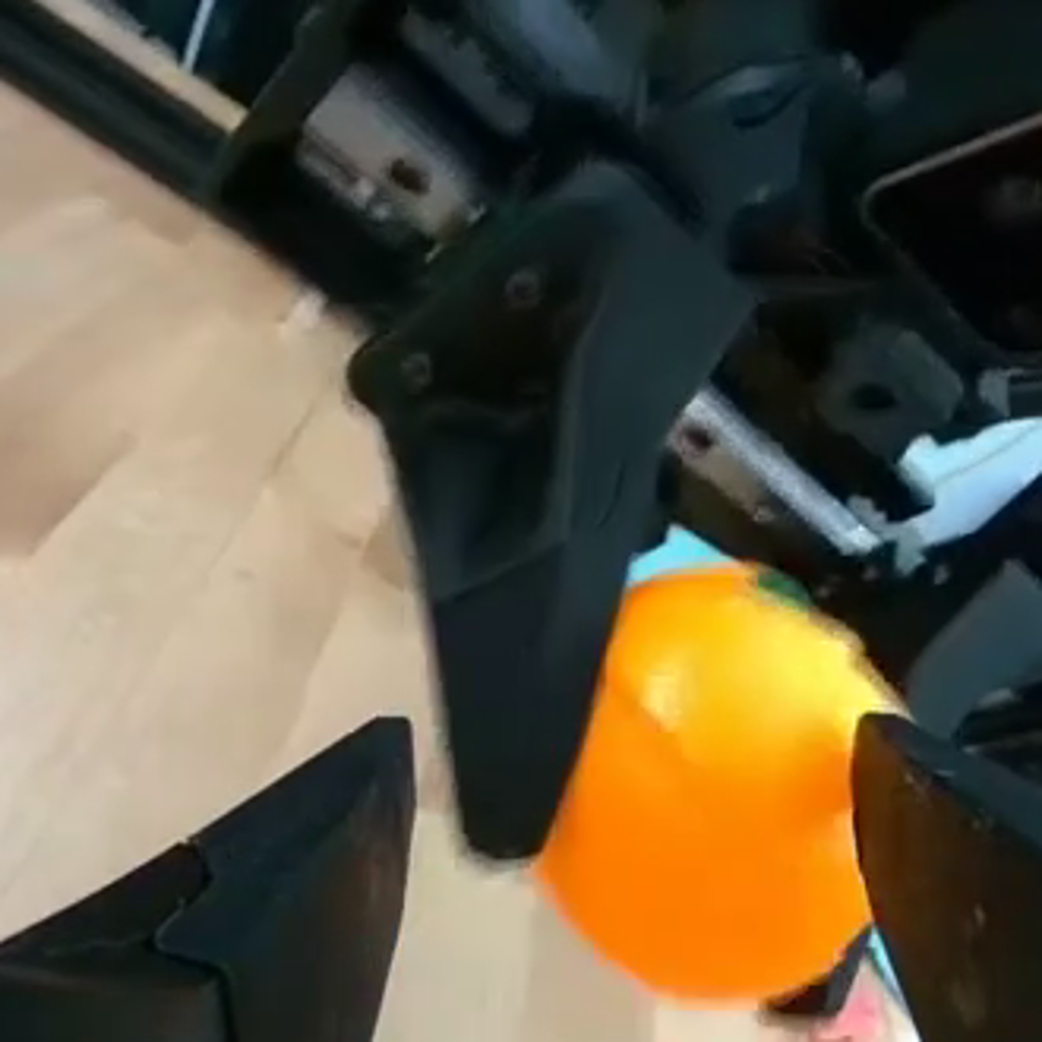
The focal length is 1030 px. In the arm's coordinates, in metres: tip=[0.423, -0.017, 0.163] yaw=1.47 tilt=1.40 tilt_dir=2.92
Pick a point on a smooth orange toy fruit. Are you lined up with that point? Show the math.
Smooth orange toy fruit: at (699, 857)
Going straight down, the gripper lands at: (503, 862)
Error right in the image ~ 0.019 m
Error up in the image ~ 0.001 m
Image right, in the arm's axes = (cos(yaw), sin(yaw)) = (cos(1.47), sin(1.47)) = (0.101, 0.995)
Image up, in the arm's axes = (-sin(yaw), cos(yaw)) = (-0.995, 0.101)
Move = error right * image right + error up * image up = 0.019 * (0.101, 0.995) + 0.001 * (-0.995, 0.101) = (0.001, 0.019) m
Target = tip + move = (0.423, -0.017) + (0.001, 0.019) = (0.424, 0.002) m
Distance to move = sqrt(0.001**2 + 0.019**2) = 0.019 m
Lined up (within 0.02 m)? 0.019 < 0.02, so yes
